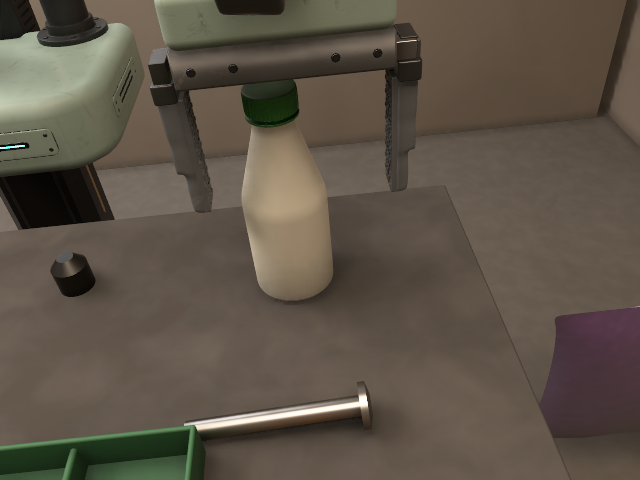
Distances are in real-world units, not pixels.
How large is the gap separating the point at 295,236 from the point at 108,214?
760 millimetres

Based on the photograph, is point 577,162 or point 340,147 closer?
point 577,162

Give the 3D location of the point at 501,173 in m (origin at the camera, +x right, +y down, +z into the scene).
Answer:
(0.593, -0.217, 1.851)

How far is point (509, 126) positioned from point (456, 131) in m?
0.195

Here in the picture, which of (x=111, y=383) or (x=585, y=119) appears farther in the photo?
(x=585, y=119)

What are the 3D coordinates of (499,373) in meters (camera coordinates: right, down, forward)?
(0.108, 0.080, 0.340)

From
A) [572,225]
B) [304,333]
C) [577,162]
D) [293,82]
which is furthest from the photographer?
[577,162]

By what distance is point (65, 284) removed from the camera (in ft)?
1.351

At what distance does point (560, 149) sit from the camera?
193.2 centimetres

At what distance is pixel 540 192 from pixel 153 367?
63.70 inches

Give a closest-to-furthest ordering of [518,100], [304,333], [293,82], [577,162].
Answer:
1. [293,82]
2. [304,333]
3. [577,162]
4. [518,100]

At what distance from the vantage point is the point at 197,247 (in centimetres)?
45.3

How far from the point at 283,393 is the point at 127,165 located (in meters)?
1.880

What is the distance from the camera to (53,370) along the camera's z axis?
36.8 cm

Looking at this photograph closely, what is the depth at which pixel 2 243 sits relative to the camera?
47.7 cm

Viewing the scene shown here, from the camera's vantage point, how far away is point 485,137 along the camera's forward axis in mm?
2029

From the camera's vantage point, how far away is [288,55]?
27.5 centimetres

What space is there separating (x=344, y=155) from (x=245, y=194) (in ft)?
5.516

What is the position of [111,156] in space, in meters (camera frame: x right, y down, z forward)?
(-0.746, -0.299, 2.030)

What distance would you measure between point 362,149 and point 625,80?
3.052ft

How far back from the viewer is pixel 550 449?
0.301 meters

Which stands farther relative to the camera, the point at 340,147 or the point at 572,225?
the point at 340,147

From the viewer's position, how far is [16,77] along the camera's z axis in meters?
0.648
